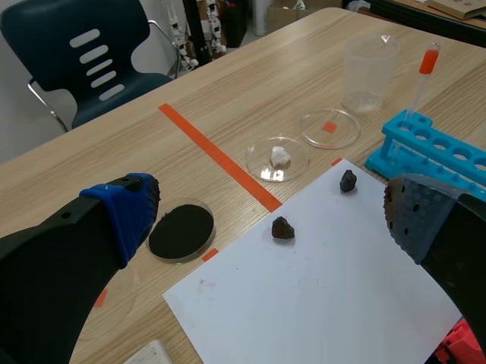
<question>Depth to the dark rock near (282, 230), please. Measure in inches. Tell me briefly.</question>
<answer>13.5 inches, roughly.</answer>
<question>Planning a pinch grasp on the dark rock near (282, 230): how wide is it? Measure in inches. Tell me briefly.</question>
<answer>Close to 0.9 inches.</answer>
